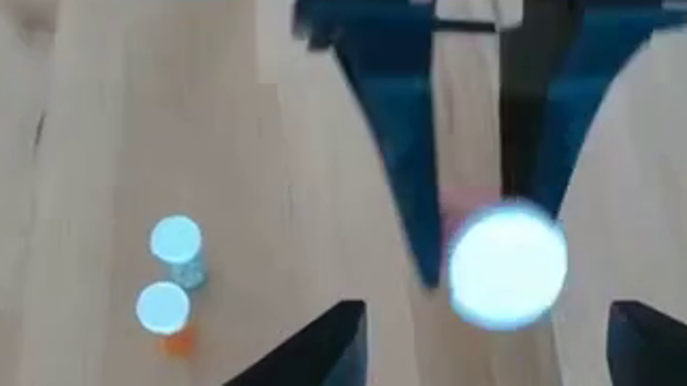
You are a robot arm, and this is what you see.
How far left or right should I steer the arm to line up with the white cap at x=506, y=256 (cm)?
1.0cm right, roughly.

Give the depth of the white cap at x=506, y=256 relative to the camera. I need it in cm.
Depth: 15.0cm.

